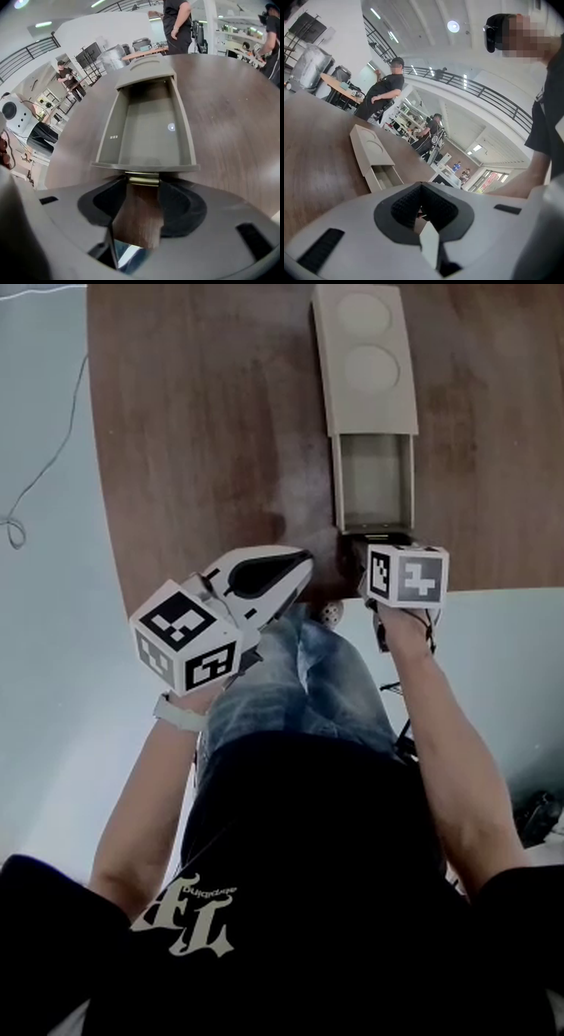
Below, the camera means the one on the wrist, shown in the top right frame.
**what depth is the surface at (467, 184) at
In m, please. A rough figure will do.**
5.05 metres

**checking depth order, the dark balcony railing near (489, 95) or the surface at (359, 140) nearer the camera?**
The surface at (359, 140)

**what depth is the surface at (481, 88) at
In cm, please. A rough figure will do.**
226 centimetres

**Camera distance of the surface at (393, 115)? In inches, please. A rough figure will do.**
130 inches

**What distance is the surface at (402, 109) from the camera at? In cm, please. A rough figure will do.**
311 centimetres

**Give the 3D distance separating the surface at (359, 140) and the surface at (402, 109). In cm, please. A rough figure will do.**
315 centimetres

